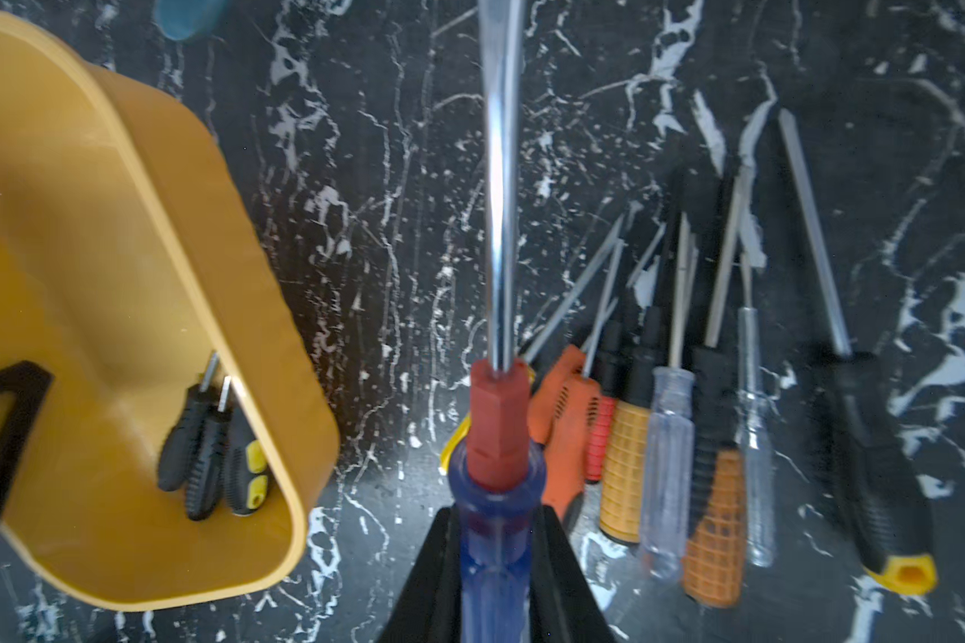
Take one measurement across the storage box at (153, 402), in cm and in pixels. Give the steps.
Physical size: about 23.5 cm
Opposite edges: (86, 62), (194, 603)
Size in the image = sqrt((194 - 86)^2 + (603 - 62)^2) = 552 px
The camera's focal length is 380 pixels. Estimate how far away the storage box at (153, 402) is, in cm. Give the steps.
Distance from the camera = focal length * physical size / size in the image = 380 * 23.5 / 552 = 16.2 cm
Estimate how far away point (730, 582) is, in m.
0.161
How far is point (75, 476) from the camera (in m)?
0.218
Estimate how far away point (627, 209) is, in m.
0.187
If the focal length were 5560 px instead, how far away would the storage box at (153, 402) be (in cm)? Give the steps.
Distance from the camera = focal length * physical size / size in the image = 5560 * 23.5 / 552 = 236.7 cm
